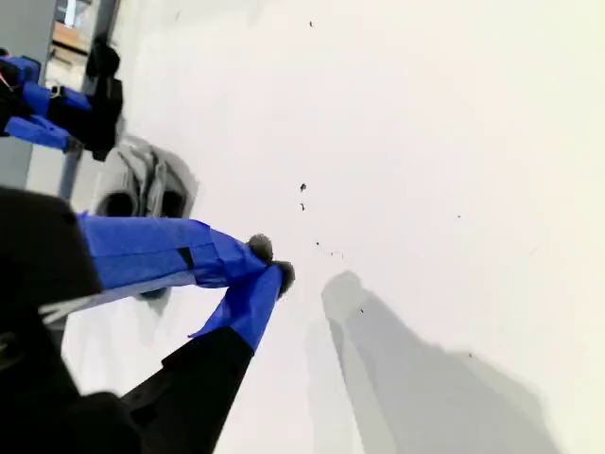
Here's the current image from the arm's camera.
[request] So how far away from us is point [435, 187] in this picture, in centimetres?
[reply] Point [435, 187] sits about 12.9 cm away.
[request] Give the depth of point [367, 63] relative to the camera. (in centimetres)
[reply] 16.4 cm or so.
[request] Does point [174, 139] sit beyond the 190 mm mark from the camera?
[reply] Yes
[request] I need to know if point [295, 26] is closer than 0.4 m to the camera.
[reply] Yes
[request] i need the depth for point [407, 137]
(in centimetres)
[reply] About 14.1 cm from the camera.
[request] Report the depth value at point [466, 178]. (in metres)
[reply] Maybe 0.121 m.
